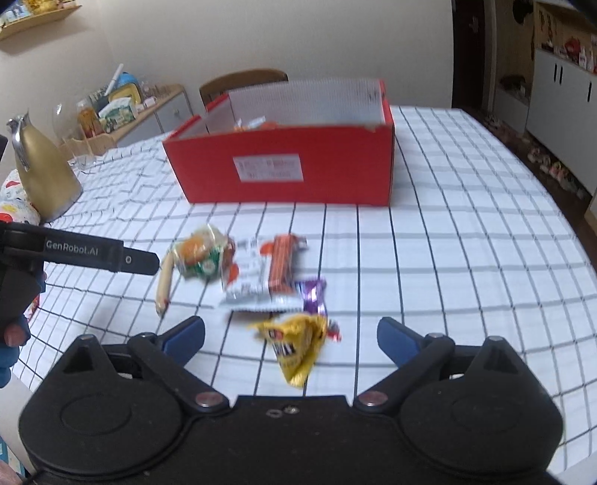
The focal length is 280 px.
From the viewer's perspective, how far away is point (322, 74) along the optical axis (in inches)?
41.01

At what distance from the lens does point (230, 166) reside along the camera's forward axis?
316mm

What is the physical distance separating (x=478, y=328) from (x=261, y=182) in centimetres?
28.1

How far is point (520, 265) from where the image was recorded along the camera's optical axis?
0.727 ft

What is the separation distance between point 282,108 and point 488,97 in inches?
116.51

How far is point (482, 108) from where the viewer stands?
216.8cm

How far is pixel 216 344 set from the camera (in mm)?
230

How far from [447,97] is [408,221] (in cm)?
119.6

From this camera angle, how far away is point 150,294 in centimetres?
28.1

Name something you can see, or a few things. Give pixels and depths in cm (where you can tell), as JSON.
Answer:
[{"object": "gold jug", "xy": [40, 168]}, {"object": "purple wrapper", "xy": [313, 294], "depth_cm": 24.0}, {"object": "orange bar", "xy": [283, 263], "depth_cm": 24.1}, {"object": "yellow bag", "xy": [294, 347], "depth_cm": 18.7}]

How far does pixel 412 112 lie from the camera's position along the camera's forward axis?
1.657 feet

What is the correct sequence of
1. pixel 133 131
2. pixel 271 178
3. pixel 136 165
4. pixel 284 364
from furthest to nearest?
1. pixel 133 131
2. pixel 136 165
3. pixel 271 178
4. pixel 284 364

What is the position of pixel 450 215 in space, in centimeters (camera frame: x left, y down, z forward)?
(-18.6, -4.6, 28.7)

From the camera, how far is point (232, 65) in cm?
102.5

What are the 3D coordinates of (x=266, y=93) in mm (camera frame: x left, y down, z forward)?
(46, -282, 427)

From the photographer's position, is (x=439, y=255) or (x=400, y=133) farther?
(x=400, y=133)

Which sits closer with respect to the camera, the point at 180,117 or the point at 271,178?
the point at 271,178

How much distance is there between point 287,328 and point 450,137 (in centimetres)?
45.8
